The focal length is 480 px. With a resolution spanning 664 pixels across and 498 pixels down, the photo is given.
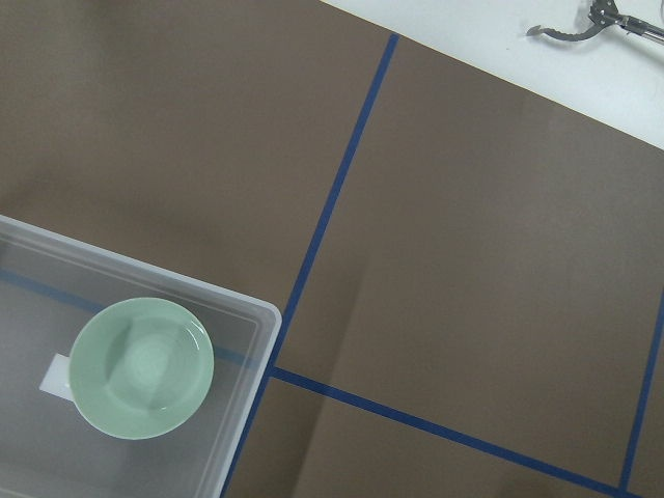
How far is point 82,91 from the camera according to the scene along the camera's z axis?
48.3 centimetres

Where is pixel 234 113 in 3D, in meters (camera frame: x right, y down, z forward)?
(-0.102, -0.144, 0.504)

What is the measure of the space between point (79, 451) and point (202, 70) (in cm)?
39.0

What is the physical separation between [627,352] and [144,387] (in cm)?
50.7

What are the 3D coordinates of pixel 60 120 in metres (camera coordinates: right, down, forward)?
(-0.269, -0.130, 0.476)

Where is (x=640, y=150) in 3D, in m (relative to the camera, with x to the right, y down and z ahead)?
(0.368, -0.121, 0.575)

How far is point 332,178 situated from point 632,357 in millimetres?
383

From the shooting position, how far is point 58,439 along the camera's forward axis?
0.43 meters

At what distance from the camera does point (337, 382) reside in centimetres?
47.9

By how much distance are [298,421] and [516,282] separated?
272 mm

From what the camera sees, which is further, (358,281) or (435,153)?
(435,153)

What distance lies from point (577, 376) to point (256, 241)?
0.37 m

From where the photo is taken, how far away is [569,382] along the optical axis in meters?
0.52

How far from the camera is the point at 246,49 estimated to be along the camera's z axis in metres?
0.52

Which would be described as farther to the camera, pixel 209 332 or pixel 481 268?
pixel 481 268

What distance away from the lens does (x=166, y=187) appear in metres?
0.48

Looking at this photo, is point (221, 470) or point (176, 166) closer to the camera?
point (221, 470)

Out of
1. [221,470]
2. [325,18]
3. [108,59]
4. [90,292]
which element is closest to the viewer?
[221,470]

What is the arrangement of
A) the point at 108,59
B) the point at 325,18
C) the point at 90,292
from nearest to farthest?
the point at 90,292
the point at 108,59
the point at 325,18

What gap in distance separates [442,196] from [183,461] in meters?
0.37

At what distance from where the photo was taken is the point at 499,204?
534 millimetres

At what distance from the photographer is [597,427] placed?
51.1 centimetres

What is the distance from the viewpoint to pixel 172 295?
46.8cm
